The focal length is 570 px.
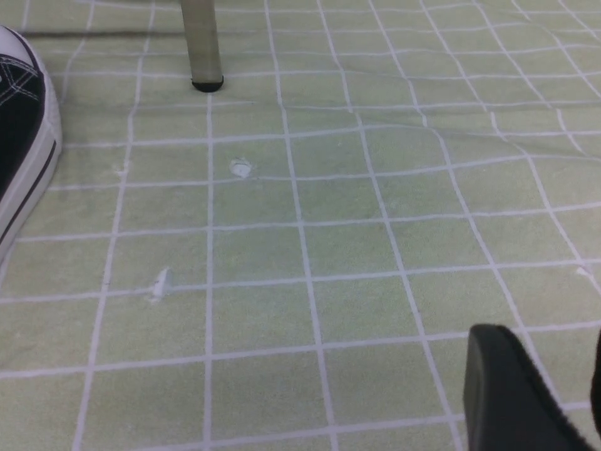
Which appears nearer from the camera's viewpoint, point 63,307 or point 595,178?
point 63,307

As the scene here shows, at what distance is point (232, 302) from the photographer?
0.875ft

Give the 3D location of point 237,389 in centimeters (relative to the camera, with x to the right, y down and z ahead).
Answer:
(-2.6, 6.8, 23.5)

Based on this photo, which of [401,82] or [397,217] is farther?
[401,82]

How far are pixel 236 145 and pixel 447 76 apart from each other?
18.0cm

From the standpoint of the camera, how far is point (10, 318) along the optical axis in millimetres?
257

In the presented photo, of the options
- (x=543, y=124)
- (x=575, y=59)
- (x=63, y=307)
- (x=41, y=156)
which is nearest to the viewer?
(x=63, y=307)

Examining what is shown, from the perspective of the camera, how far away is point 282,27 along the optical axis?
472mm

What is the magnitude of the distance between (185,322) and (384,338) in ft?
0.295

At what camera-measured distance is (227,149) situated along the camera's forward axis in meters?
0.350

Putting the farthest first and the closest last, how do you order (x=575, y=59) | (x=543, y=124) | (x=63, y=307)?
(x=575, y=59) > (x=543, y=124) > (x=63, y=307)

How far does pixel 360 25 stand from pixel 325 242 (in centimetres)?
25.9

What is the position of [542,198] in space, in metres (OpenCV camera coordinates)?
(0.142, -0.016, 0.329)

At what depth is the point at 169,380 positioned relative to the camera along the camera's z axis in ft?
0.776

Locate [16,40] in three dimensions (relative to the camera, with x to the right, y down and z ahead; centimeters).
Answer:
(-16.9, -11.0, 35.1)

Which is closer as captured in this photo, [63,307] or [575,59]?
[63,307]

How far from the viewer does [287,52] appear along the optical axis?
1.449 ft

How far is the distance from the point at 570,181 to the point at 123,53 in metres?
0.322

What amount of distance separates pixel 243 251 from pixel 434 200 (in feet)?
0.378

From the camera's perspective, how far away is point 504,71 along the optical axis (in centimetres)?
43.9

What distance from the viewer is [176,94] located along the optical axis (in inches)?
15.42

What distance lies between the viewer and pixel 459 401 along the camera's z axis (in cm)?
23.3

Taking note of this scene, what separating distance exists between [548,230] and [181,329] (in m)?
0.203
